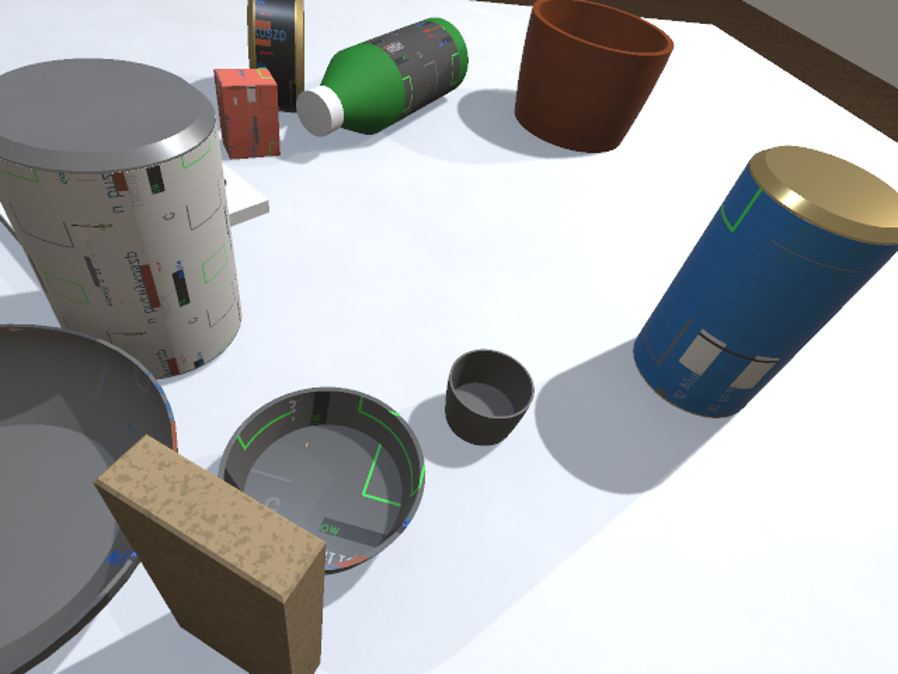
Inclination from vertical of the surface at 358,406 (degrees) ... 15
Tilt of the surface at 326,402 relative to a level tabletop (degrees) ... 75
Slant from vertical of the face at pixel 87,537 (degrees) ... 90
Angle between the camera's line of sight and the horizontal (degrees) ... 46
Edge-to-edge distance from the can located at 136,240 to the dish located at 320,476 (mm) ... 46
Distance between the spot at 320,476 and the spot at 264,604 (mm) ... 114
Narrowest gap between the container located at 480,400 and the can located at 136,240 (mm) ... 103
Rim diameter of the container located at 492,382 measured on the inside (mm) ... 37
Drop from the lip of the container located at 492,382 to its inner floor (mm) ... 22
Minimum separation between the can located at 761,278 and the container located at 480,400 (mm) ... 76
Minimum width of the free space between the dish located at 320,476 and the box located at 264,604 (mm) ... 12
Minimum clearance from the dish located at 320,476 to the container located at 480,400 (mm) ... 24
